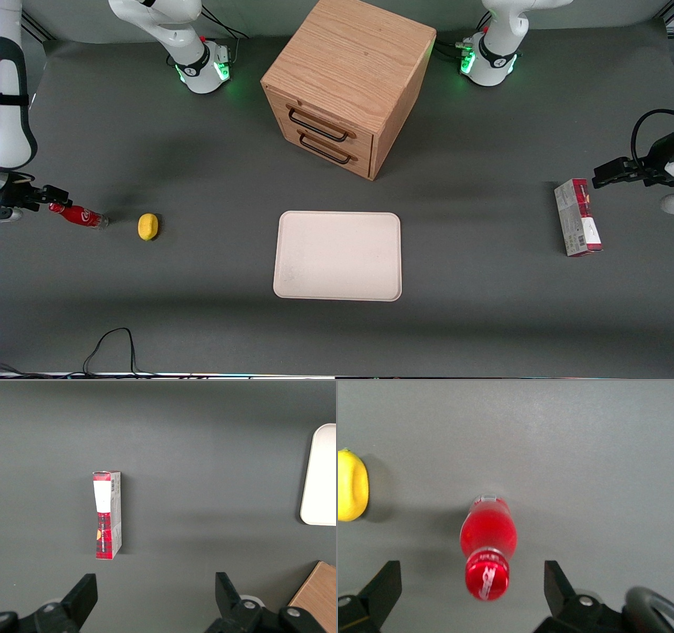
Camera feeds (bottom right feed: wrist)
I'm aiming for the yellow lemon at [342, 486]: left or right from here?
Left.

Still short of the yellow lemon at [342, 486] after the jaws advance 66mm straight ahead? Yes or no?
Yes.

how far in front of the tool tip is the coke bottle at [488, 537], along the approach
1.7cm.

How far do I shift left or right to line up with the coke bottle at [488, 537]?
1.2cm to the right.

